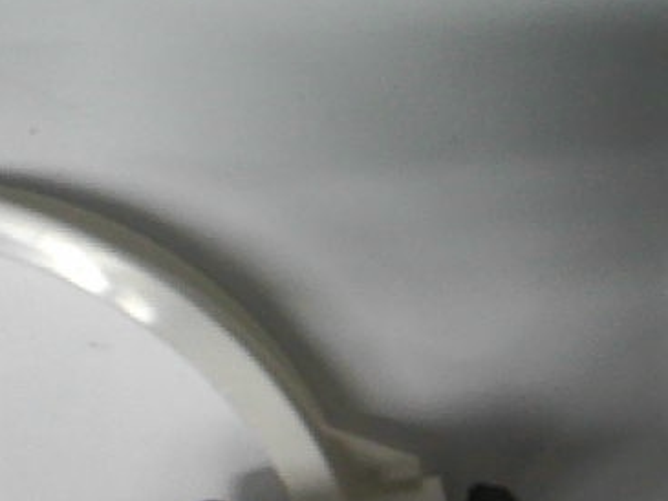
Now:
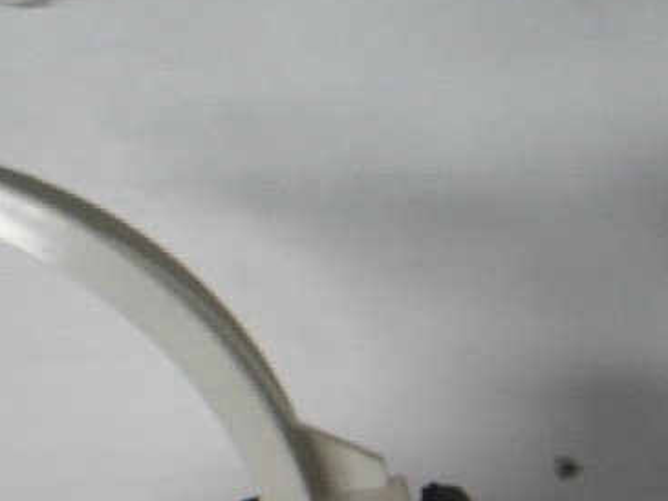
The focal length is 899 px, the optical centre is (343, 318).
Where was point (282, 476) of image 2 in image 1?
moved
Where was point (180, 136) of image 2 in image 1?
out of view
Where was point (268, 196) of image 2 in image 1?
out of view
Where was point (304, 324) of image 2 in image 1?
out of view
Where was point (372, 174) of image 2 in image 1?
out of view
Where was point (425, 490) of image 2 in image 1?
on the gripper
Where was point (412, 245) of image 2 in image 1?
out of view
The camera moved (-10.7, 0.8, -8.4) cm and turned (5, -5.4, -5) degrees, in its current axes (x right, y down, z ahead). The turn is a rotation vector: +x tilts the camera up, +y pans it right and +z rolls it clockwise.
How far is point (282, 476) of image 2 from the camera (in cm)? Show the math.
Match in image 1: it moved, so can't triangulate
Depth by eye ~ 10.3 cm
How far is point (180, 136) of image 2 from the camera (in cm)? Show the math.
Match in image 1: out of view, so can't triangulate
Depth by eye ~ 22.0 cm
